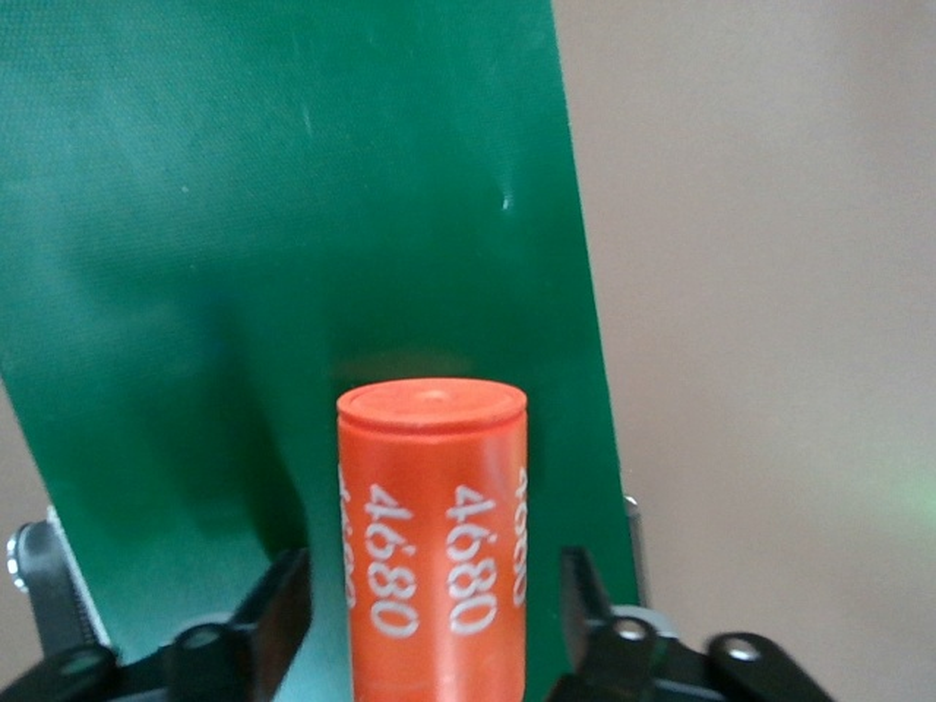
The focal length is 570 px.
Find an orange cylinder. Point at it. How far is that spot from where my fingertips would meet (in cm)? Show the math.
Where the fingertips would meet: pixel (437, 571), depth ≈ 16.4 cm
Orange cylinder: pixel (430, 446), depth ≈ 11.5 cm
Forward = object depth − fingertip depth = 11.5 − 16.4 = -4.9 cm
Right of the fingertips ≈ 0.2 cm
Down from the fingertips ≈ -4.4 cm
Distance = √(forward² + right² + down²) = √((-4.9)² + 0.2² + (-4.4)²) = 6.6 cm
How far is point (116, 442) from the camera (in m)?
0.136
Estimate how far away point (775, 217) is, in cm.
27.9
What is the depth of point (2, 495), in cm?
19.0
